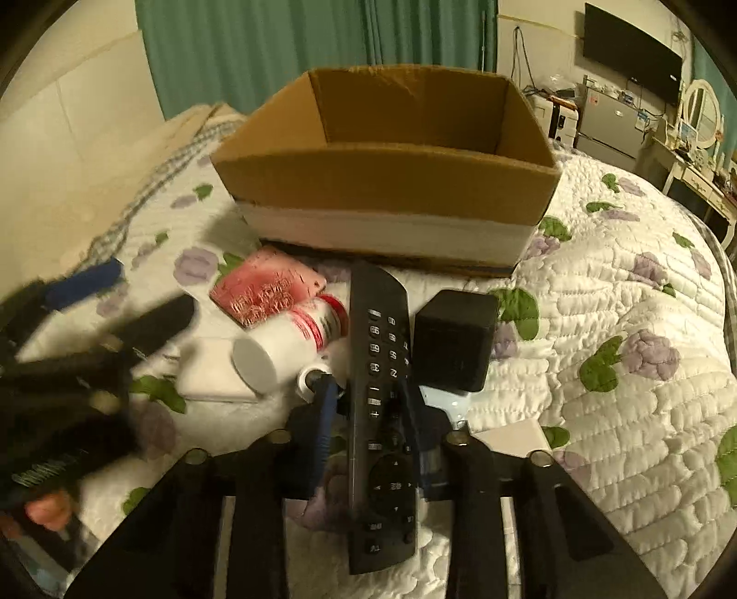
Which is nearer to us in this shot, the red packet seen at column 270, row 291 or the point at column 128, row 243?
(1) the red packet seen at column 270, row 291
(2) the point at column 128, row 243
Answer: (1)
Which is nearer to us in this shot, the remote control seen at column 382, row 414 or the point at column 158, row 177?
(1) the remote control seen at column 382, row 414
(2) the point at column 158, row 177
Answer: (1)
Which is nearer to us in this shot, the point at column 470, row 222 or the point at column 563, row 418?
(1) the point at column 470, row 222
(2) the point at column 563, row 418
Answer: (2)
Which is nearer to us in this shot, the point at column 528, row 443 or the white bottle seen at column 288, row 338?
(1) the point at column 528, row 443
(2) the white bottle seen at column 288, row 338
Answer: (1)
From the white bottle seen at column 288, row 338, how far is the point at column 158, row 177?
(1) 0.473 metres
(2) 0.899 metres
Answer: (1)
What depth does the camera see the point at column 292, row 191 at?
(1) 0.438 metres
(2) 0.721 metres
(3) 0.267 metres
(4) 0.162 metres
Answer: (4)
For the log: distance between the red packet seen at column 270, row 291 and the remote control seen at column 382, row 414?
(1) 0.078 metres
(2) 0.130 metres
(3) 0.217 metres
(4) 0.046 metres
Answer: (2)
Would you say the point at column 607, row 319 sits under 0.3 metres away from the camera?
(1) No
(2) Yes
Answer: (2)
